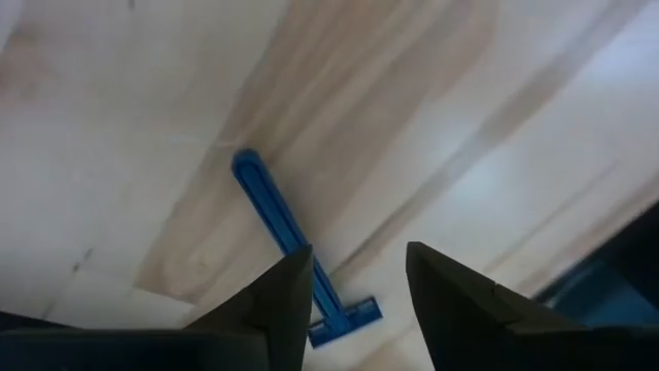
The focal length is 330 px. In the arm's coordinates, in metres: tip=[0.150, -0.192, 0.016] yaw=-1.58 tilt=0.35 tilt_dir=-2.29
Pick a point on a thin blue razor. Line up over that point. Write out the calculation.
Thin blue razor: at (270, 210)
Where the gripper would land: (331, 186)
Gap right in the picture ≈ -0.027 m
Gap up in the picture ≈ -0.001 m
Picture right, in the arm's axes = (cos(yaw), sin(yaw)) = (cos(-1.58), sin(-1.58)) = (-0.009, -1.000)
Picture up, in the arm's axes = (-sin(yaw), cos(yaw)) = (1.000, -0.009)
Move = gap right × picture right + gap up × picture up = -0.027 × (-0.009, -1.000) + (-0.001) × (1.000, -0.009) = (-0.001, 0.027) m
New position = tip + move = (0.150, -0.192) + (-0.001, 0.027) = (0.149, -0.165) m
Distance to move = √((-0.001)² + 0.027²) = 0.027 m
Lined up before the move (within 0.02 m)? 0.027 ≥ 0.02, so no
